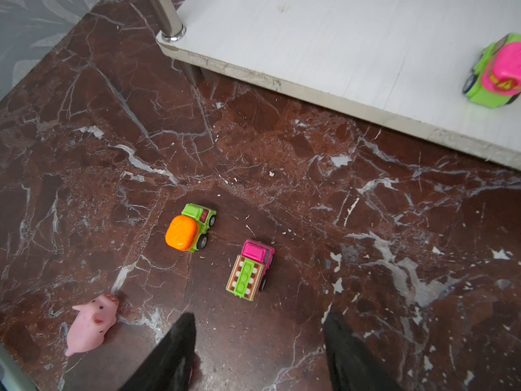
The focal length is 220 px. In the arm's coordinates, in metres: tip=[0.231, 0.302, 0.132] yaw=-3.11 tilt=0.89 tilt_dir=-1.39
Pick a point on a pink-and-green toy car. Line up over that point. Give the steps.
Pink-and-green toy car: pixel (507, 68)
Going straight down, the gripper lands at: (278, 309)
Offset right in the image ≈ 0.169 m
Offset up in the image ≈ 0.140 m
Image right, in the arm's axes = (cos(yaw), sin(yaw)) = (cos(-3.11), sin(-3.11)) = (-1.000, -0.032)
Image up, in the arm's axes = (-sin(yaw), cos(yaw)) = (0.032, -1.000)
Move = offset right × image right + offset up × image up = 0.169 × (-1.000, -0.032) + 0.140 × (0.032, -1.000) = (-0.165, -0.145) m
Target = tip + move = (0.231, 0.302) + (-0.165, -0.145) = (0.066, 0.157) m
Length of the move = √((-0.165)² + (-0.145)²) = 0.220 m
Lined up before moving (within 0.02 m)? 0.220 ≥ 0.02, so no
